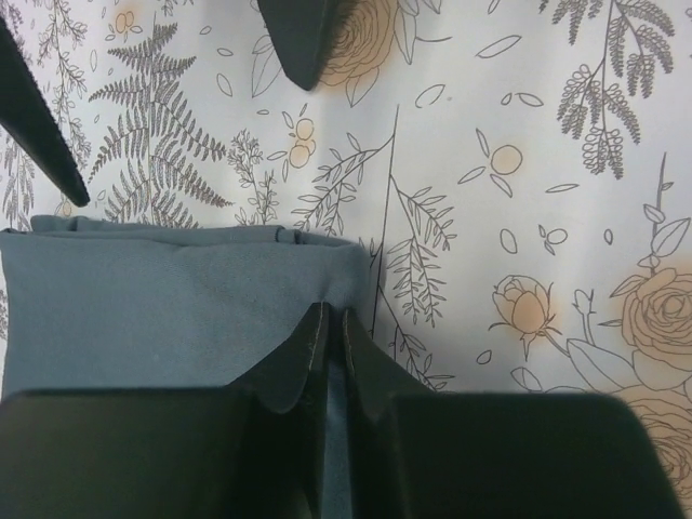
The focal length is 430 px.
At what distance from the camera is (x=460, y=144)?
13.9 centimetres

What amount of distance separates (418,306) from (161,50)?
0.545 ft

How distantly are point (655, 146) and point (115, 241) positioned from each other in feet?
0.723

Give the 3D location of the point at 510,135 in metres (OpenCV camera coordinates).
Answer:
(0.054, -0.040, 0.132)

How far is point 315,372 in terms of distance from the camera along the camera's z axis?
95 mm

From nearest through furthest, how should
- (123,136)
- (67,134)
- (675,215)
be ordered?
(675,215)
(123,136)
(67,134)

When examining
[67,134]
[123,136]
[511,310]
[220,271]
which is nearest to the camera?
[511,310]

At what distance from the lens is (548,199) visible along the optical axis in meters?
0.129

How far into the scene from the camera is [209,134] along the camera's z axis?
0.617ft

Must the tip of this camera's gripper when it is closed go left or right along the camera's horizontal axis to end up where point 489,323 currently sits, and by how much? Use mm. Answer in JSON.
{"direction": "right", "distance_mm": 52}

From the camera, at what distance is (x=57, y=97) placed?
237 mm

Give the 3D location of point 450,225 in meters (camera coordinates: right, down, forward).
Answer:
(0.038, -0.013, 0.143)

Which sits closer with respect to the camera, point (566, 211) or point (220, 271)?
point (566, 211)

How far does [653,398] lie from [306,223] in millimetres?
127

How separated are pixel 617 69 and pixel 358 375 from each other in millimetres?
112

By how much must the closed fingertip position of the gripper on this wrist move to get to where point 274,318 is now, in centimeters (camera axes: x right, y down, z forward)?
(-2.5, 0.5, 2.5)

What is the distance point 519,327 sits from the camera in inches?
5.37

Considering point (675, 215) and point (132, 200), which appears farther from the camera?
point (132, 200)

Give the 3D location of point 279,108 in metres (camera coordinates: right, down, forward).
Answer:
(-0.023, -0.062, 0.170)

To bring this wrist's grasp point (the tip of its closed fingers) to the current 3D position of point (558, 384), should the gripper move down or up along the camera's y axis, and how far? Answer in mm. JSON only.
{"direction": "down", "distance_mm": 20}

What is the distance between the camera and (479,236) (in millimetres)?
139

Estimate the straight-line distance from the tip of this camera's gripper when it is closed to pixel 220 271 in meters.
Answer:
0.063

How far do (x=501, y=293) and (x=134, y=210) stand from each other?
17.9 cm

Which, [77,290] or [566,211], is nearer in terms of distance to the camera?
[566,211]

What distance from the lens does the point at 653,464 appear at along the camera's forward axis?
2.9 centimetres

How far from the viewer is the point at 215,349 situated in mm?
192

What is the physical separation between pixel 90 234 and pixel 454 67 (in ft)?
0.639
